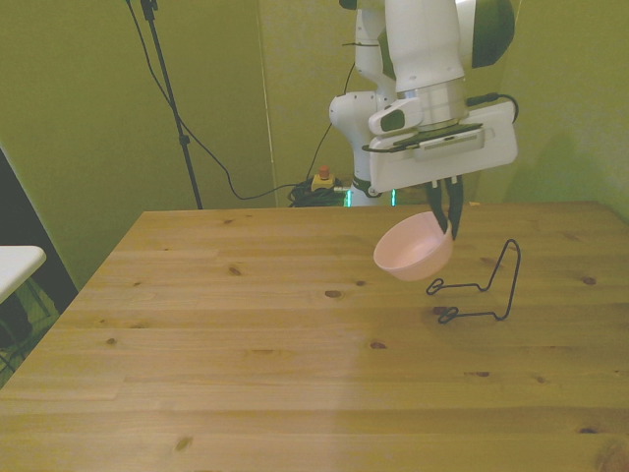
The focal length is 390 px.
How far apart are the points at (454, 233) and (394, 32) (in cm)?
28.0
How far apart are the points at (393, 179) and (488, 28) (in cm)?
22.6
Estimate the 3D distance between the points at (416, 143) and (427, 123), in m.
0.036
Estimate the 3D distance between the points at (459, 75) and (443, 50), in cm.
3.7
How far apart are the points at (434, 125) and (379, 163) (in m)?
0.085
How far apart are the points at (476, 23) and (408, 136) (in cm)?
17.2
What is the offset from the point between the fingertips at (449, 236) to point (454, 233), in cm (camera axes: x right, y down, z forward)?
0.2, -0.4, -1.4
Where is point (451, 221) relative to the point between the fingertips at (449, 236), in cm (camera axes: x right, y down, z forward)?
-0.4, -2.1, -2.0
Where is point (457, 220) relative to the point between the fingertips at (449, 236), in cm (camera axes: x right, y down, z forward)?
0.4, -2.3, -2.1
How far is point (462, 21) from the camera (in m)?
0.508
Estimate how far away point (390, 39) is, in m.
0.473
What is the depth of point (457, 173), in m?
0.527
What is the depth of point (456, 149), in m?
0.516
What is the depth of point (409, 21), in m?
0.447
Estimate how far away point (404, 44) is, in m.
0.460
